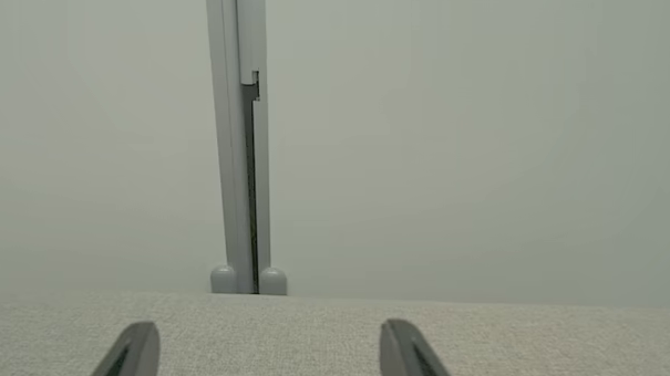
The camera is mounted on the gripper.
> So how far away from us is the point at (425, 241) in this picture?
0.749 m
> Is the point at (52, 357) in front of the point at (357, 111), as seen from the camera?
Yes
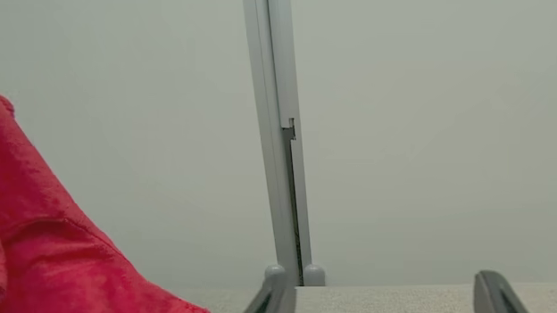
> So how far away from us is the point at (446, 61) in this picture?
0.669 m
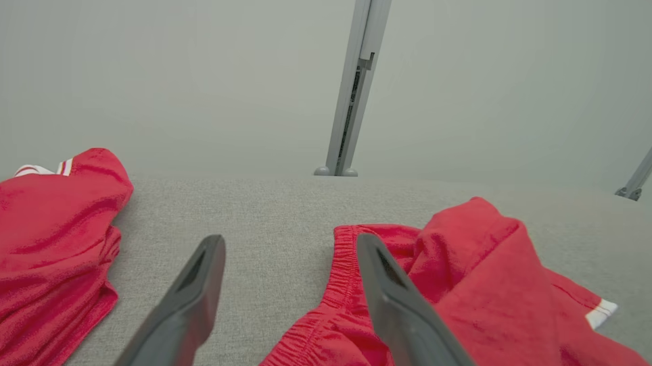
> So how far away from us is the elastic waistband located at (339, 280) in this picture?
0.231 m
